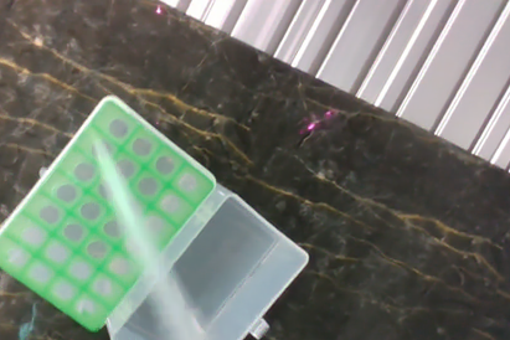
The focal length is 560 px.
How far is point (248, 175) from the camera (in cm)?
47.7
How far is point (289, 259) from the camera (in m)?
0.484
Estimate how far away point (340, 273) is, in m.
0.498
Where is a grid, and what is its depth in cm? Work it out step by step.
Position in the image: (56, 246)
Opposite edges: (38, 293), (163, 136)
Size in the image = √((163 - 38)² + (293 - 136)²) = 201 px
True size ≈ 12.4 cm
Depth = focal length × true size / size in the image = 560 × 12.4 / 201 = 34.5 cm
